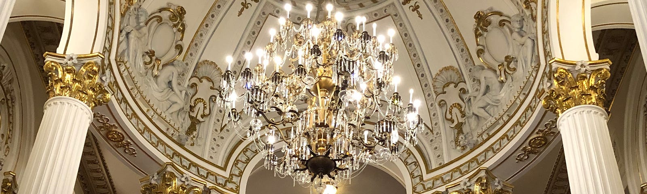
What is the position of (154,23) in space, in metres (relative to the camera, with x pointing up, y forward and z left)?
(0.99, 9.50, 2.27)

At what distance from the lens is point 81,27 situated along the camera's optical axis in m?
7.66

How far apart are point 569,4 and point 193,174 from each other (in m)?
5.44

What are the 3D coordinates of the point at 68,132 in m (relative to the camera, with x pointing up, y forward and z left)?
(-0.33, 6.61, 2.39)

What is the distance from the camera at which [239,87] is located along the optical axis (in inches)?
395

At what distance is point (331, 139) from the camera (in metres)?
7.61

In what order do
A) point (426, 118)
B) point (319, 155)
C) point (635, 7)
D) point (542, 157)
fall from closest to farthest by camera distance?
point (635, 7), point (319, 155), point (542, 157), point (426, 118)

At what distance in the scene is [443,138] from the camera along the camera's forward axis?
34.3ft

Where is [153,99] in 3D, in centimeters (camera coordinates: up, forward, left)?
(-3, 957, 230)

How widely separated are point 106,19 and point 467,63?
5.11 meters

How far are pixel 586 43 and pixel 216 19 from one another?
5.29m

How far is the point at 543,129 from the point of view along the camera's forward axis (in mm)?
8539

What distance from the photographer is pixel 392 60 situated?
8.16m

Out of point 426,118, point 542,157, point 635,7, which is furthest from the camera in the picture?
point 426,118

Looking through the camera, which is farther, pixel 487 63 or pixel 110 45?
pixel 487 63

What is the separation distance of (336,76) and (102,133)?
3365 mm

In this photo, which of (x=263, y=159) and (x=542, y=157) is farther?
(x=263, y=159)

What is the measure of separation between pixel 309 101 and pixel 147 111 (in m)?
2.44

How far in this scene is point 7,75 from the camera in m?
9.63

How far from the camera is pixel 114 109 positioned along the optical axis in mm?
8469

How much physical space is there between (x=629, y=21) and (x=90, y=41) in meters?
5.85

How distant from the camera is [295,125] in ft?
28.3

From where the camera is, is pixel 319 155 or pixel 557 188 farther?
pixel 557 188
